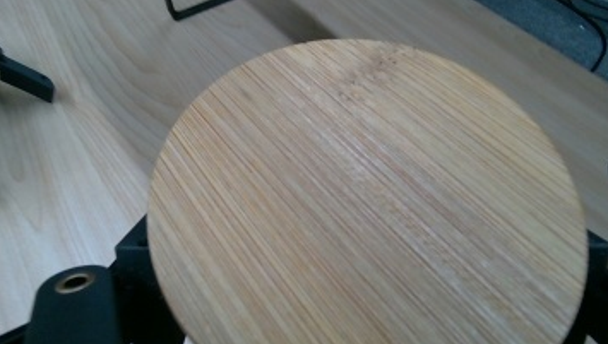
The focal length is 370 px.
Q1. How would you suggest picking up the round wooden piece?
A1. Grip it gently by opposite sides of its rim and keep it level.

Q2. Checking: how far is the lid at (365, 214) from my camera right now?
A2. 2.7 inches.

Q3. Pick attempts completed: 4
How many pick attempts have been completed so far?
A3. 4 pick attempts

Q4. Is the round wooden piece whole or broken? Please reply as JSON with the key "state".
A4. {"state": "whole"}

Q5. closer to camera: the point at (357, 254) or the point at (59, 124)?
A5. The point at (357, 254).

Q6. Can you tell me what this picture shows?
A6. A round, light-brown wooden disc with a striped grain is seen close up above a pale wood-grain surface, with black parts at the edges of the view.

Q7. i need the depth for the point at (485, 173)
A7. 2.8 inches.

Q8. Farther one, the point at (65, 231) or the point at (387, 142)?
A8. The point at (65, 231).

